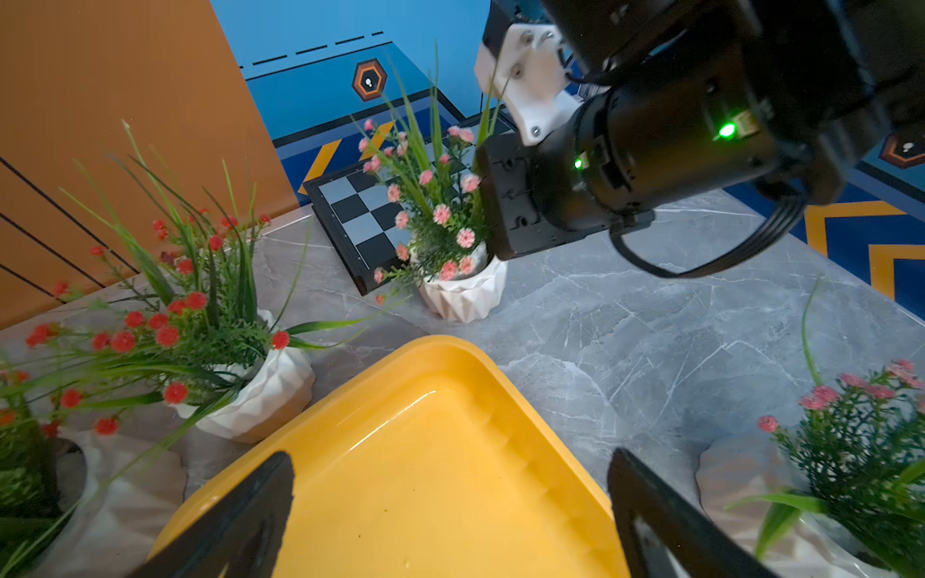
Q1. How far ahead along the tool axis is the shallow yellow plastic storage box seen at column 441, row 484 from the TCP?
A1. ~0.105 m

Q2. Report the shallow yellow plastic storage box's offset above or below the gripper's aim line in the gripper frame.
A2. down: 0.170 m

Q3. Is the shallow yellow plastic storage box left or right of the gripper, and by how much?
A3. left: 0.009 m

